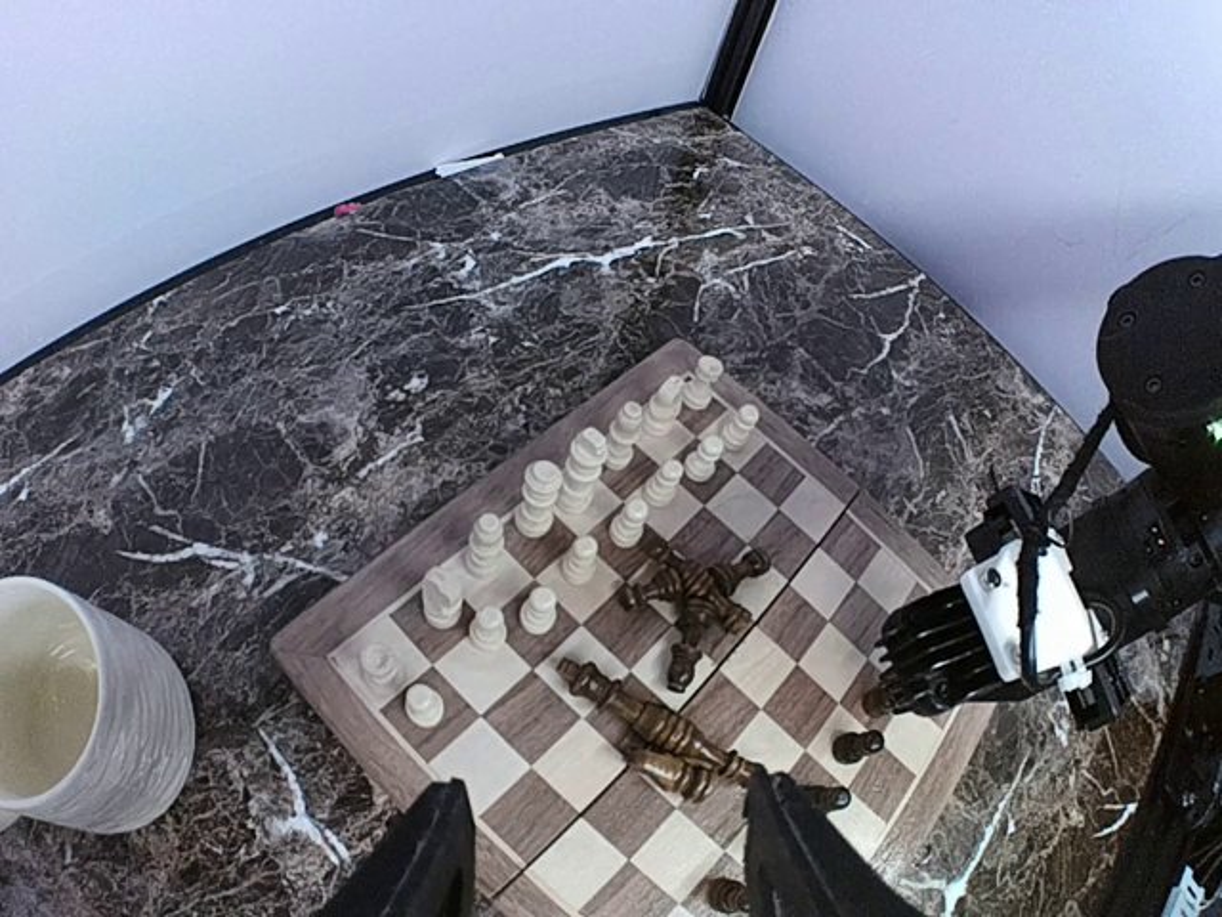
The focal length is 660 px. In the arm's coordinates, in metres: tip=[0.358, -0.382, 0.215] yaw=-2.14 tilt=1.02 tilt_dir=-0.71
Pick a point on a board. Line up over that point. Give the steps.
Board: at (579, 835)
Where the gripper would land: (515, 832)
Error right in the picture ≈ 0.027 m
Error up in the picture ≈ -0.001 m
Picture right, in the arm's axes = (cos(yaw), sin(yaw)) = (cos(-2.14), sin(-2.14)) = (-0.539, -0.842)
Picture up, in the arm's axes = (-sin(yaw), cos(yaw)) = (0.842, -0.539)
Move = error right × picture right + error up × picture up = 0.027 × (-0.539, -0.842) + (-0.001) × (0.842, -0.539) = (-0.015, -0.022) m
Target = tip + move = (0.358, -0.382) + (-0.015, -0.022) = (0.343, -0.404) m
Distance to move = √((-0.015)² + (-0.022)²) = 0.027 m
Lined up before the move (within 0.02 m)? 0.027 ≥ 0.02, so no
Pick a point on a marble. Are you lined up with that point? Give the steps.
Marble: at (222, 449)
Where the gripper would land: (515, 832)
Error right in the picture ≈ -0.170 m
Error up in the picture ≈ 0.180 m
Picture right, in the arm's axes = (cos(yaw), sin(yaw)) = (cos(-2.14), sin(-2.14)) = (-0.539, -0.842)
Picture up, in the arm's axes = (-sin(yaw), cos(yaw)) = (0.842, -0.539)
Move = error right × picture right + error up × picture up = -0.170 × (-0.539, -0.842) + 0.180 × (0.842, -0.539) = (0.243, 0.046) m
Target = tip + move = (0.358, -0.382) + (0.243, 0.046) = (0.601, -0.336) m
Distance to move = √(0.243² + 0.046²) = 0.247 m
Lined up (within 0.02 m)? 0.247 ≥ 0.02, so no
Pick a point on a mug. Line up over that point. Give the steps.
Mug: at (62, 736)
Where the gripper would land: (515, 832)
Error right in the picture ≈ -0.216 m
Error up in the picture ≈ 0.010 m
Picture right, in the arm's axes = (cos(yaw), sin(yaw)) = (cos(-2.14), sin(-2.14)) = (-0.539, -0.842)
Picture up, in the arm's axes = (-sin(yaw), cos(yaw)) = (0.842, -0.539)
Move = error right × picture right + error up × picture up = -0.216 × (-0.539, -0.842) + 0.010 × (0.842, -0.539) = (0.125, 0.176) m
Target = tip + move = (0.358, -0.382) + (0.125, 0.176) = (0.483, -0.206) m
Distance to move = √(0.125² + 0.176²) = 0.216 m
Lined up before the move (within 0.02 m)? 0.216 ≥ 0.02, so no
